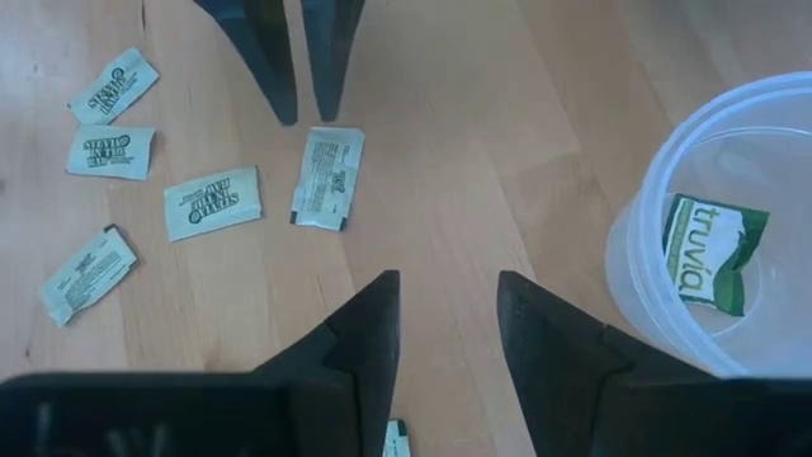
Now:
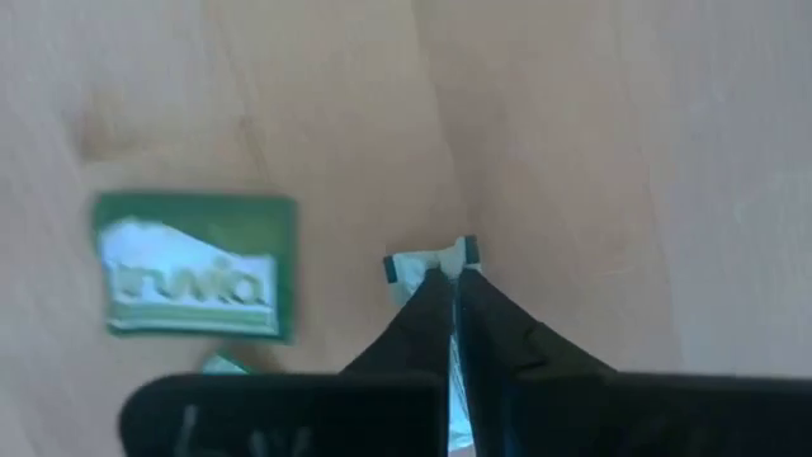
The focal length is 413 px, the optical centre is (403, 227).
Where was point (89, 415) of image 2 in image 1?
out of view
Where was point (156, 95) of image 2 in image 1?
[243, 343]
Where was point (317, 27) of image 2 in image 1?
[318, 312]
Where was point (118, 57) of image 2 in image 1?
[229, 326]
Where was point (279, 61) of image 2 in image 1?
[300, 328]
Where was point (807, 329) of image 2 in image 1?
out of view
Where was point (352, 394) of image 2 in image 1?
on the gripper
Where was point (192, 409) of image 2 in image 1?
on the gripper
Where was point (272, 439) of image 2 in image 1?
on the gripper
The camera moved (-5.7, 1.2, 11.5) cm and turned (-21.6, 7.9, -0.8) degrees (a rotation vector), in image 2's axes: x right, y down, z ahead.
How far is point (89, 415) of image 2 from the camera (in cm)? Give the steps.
Same point in image 1: out of view, so can't triangulate
Depth ≈ 12.1 cm
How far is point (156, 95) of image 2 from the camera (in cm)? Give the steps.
Same point in image 1: (243, 343)
Lens distortion: small
With the camera's turn undone = (243, 343) rotated by (21.6, -7.9, 0.8) degrees = (179, 184)
Parallax in y = 184 - 95 = 89 px
Pixels from centre = 184 - 227 = -43 px
Depth = (focal length * move down - pixels from centre * move ahead) / parallax = (413 * 1.2 - (-43) * 11.5) / 89 = (495.6 - (-494.5)) / 89 = 990.1 / 89 = 11.1 cm
